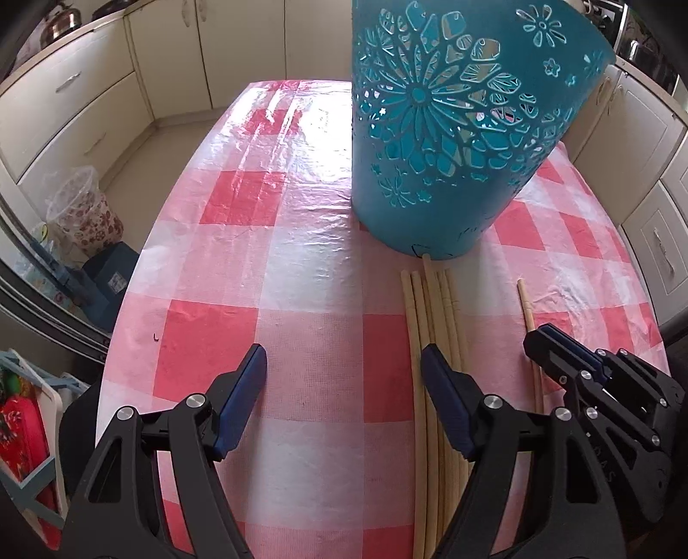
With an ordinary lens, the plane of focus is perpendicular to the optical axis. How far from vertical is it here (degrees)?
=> 61°
